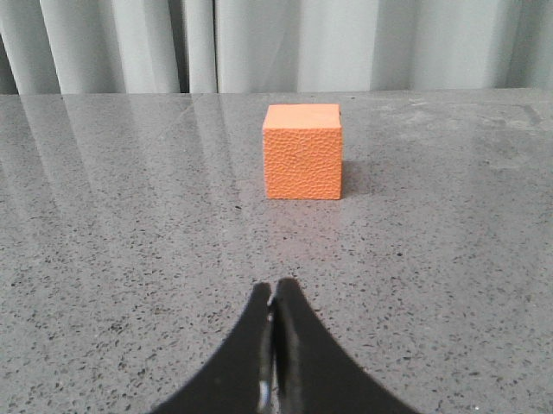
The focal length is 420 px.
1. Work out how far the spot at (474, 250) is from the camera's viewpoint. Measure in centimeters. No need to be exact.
It's about 27 centimeters away.
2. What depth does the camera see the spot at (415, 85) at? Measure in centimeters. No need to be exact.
It's roughly 65 centimeters from the lens.
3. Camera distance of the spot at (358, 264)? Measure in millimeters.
Around 260 millimeters.
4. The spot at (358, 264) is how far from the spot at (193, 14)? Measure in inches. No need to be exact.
Approximately 19 inches.
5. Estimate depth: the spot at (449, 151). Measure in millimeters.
Somewhere near 415 millimeters.
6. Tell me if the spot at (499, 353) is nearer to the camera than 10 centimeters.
No
